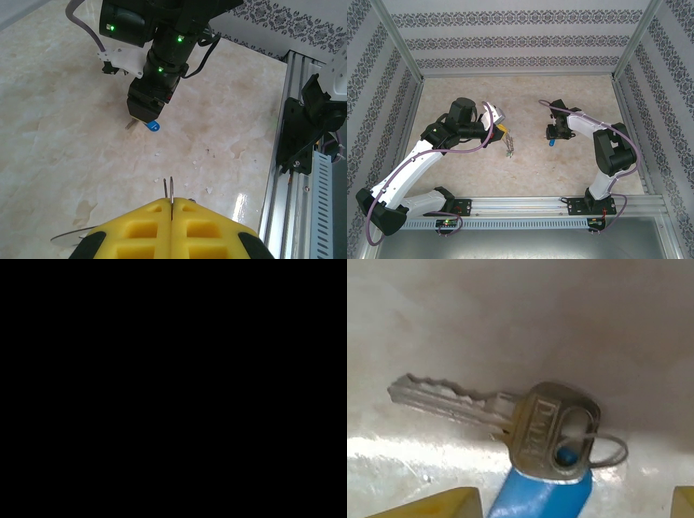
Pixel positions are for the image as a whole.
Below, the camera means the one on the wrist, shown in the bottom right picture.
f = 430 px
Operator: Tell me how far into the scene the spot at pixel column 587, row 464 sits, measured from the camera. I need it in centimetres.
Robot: I'd say 10.8 centimetres.
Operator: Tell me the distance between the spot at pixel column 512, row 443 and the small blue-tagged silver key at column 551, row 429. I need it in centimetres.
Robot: It comes to 1.1 centimetres.
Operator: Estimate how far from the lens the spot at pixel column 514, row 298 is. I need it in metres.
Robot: 0.100 metres.
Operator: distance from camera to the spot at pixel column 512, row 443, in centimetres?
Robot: That's 10.9 centimetres.
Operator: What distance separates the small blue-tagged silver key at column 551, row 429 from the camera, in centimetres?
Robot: Approximately 10.6 centimetres.
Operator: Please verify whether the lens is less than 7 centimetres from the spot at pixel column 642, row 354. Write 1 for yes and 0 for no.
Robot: 0
